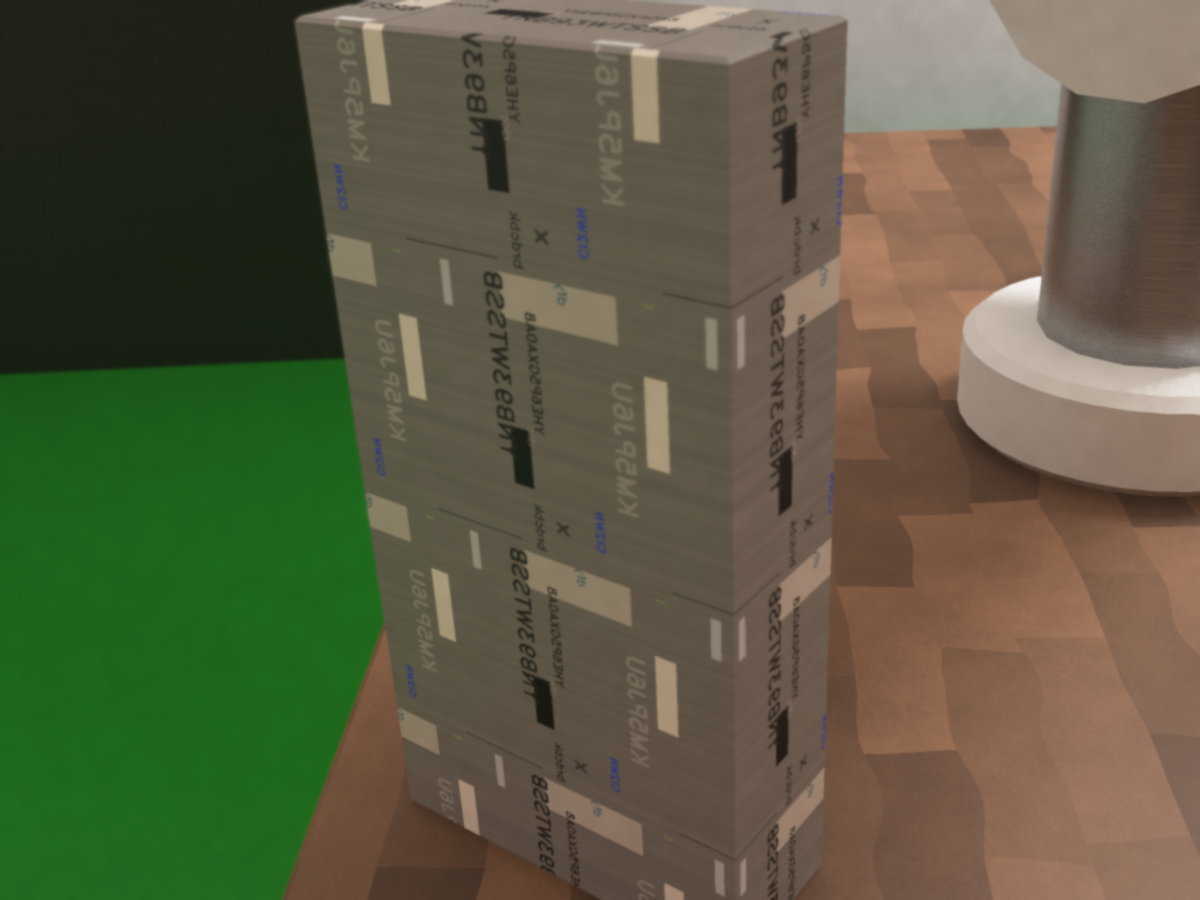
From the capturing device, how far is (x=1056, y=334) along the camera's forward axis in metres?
0.456

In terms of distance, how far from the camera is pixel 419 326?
25.4 cm

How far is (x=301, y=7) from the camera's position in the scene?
2649 mm

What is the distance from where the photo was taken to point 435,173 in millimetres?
236

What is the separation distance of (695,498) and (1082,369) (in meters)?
0.252

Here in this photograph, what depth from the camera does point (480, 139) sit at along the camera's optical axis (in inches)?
8.90

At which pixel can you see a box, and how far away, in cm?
(596, 416), 23.5 cm

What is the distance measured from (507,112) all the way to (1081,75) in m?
0.241

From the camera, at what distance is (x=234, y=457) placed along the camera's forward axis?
8.510 feet

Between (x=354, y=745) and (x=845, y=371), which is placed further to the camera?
(x=845, y=371)

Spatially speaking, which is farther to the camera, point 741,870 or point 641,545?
point 741,870

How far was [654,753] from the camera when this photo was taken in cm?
26.2

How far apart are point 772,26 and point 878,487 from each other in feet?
0.843

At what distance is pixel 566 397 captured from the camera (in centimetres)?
23.8

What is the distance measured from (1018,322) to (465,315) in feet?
0.935

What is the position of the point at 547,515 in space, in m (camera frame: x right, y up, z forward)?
(-0.010, -0.012, 0.254)

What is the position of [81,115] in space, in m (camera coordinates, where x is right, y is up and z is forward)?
(-1.043, 0.673, 2.746)

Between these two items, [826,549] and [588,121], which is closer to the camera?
[588,121]
